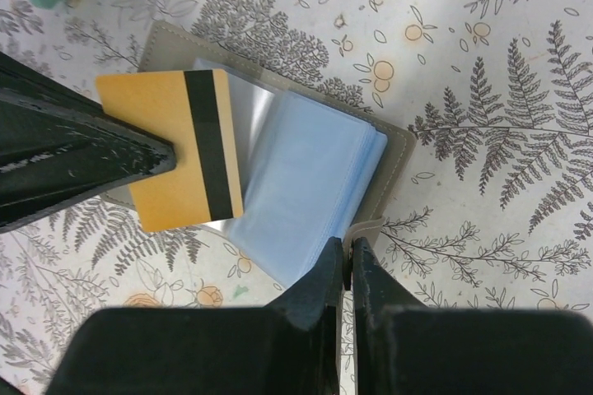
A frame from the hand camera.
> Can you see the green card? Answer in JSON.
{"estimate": false}
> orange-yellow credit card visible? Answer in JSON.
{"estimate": true}
